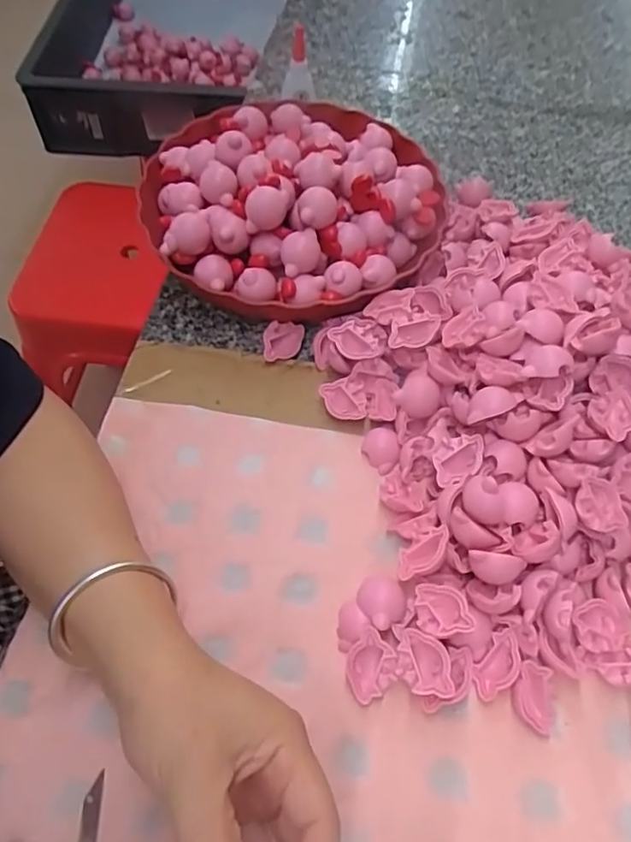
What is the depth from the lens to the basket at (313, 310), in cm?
49.4
